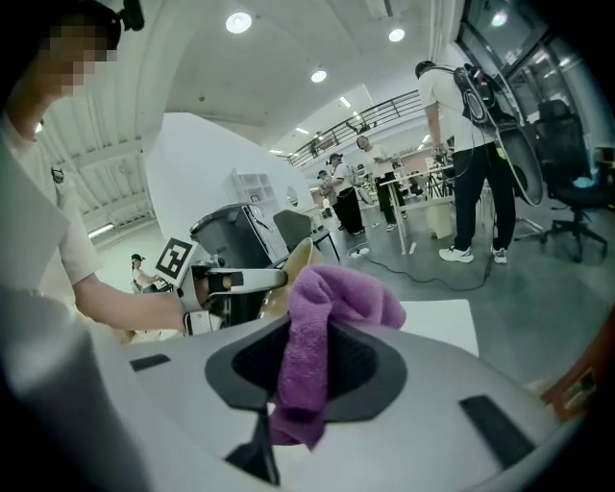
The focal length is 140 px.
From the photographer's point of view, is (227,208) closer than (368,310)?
No

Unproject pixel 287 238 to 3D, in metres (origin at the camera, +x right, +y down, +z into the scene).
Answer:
(-0.210, -0.039, 1.485)

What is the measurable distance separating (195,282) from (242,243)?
3.680 feet

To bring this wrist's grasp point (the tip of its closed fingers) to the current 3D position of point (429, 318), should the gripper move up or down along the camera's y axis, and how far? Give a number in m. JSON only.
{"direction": "down", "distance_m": 0.087}

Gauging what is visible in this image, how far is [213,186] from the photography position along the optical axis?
6.852 feet

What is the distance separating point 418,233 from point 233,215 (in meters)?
1.994

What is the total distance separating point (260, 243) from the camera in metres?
1.336

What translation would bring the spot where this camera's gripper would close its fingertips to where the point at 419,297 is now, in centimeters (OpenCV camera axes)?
(69.9, 28.9, 63.4)

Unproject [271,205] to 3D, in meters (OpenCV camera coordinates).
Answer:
(-0.746, -0.764, 2.856)

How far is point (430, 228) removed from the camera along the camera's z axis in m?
1.263

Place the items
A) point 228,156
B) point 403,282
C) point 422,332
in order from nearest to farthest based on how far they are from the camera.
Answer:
point 422,332
point 403,282
point 228,156

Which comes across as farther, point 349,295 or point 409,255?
point 409,255

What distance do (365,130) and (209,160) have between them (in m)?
4.711

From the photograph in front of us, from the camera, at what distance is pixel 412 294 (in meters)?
0.786

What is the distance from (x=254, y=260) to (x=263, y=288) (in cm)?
116.3

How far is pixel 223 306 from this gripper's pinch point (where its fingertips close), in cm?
14.5

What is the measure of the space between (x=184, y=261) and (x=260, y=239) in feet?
4.044

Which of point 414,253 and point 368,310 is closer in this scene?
point 368,310

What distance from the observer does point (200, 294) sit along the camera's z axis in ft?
0.527

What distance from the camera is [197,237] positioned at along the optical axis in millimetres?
1203

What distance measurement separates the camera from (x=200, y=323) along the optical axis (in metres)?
0.149

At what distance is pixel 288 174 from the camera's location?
3.567 metres

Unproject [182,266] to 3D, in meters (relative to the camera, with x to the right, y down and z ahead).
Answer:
(-0.162, 0.031, 0.150)

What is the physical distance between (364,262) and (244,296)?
140.4cm

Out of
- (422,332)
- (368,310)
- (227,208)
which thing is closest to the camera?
(368,310)

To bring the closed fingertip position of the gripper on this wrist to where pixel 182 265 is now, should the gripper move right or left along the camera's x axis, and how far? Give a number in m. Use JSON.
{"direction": "left", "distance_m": 0.155}

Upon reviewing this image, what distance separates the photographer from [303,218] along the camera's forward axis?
128.4 cm
